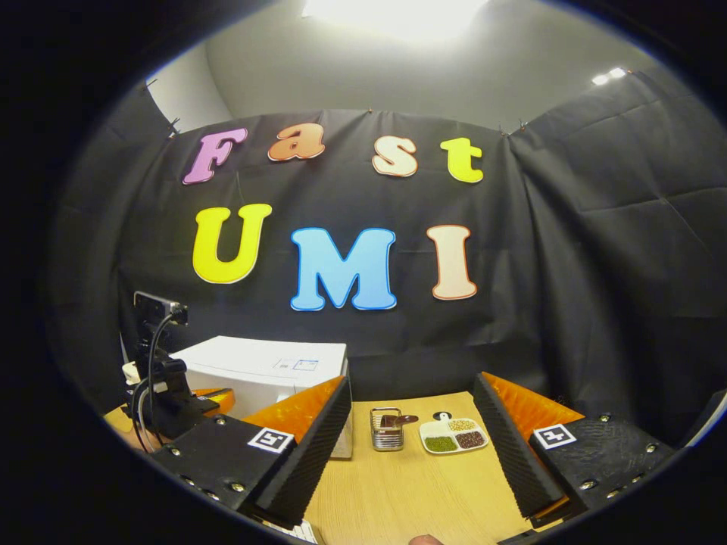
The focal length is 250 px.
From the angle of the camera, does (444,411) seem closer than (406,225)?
Yes

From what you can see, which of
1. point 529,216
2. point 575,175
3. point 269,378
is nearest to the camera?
point 269,378

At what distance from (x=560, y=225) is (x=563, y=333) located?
45.3 centimetres

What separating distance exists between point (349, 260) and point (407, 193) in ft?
1.191

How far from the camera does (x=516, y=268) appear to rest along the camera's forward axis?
2.616ft

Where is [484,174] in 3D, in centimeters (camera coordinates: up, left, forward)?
(50.0, -50.9, 89.0)

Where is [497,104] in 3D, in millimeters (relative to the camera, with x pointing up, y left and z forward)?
(1234, -763, 1004)

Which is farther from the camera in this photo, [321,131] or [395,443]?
[321,131]

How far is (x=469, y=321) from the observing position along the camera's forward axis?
0.794m

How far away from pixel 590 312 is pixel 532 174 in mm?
693

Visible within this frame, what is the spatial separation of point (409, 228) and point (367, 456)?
0.801 metres

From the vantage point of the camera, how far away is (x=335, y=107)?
38.81 inches

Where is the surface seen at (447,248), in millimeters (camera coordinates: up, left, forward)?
(100, -301, 837)

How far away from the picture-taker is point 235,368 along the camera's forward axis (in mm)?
435

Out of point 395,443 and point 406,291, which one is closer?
point 395,443

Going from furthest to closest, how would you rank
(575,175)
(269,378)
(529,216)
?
(529,216) → (575,175) → (269,378)

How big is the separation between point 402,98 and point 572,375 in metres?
1.701

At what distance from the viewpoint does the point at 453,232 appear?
0.846m

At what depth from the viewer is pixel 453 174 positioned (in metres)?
0.882

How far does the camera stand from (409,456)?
383 mm

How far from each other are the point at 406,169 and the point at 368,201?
227 millimetres

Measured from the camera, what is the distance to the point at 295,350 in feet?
2.060

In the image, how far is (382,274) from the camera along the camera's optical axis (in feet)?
2.669
